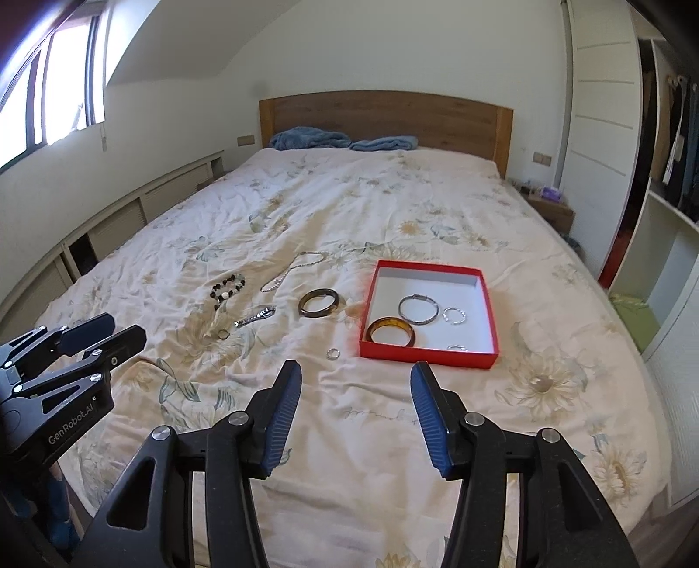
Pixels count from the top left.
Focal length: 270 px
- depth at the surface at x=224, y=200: 100 centimetres
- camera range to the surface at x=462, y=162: 132 centimetres
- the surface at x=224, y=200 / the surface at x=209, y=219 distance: 21 centimetres
